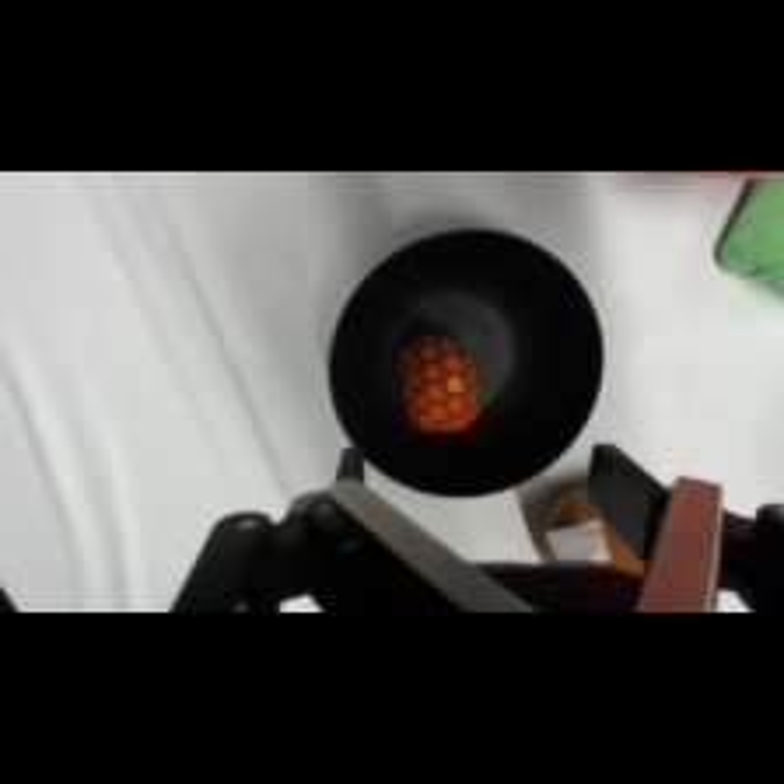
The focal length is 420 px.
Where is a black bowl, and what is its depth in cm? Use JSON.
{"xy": [533, 334], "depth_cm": 31.2}
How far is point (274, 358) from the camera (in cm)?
33.0
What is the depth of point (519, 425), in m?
0.32
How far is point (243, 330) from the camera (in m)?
0.32
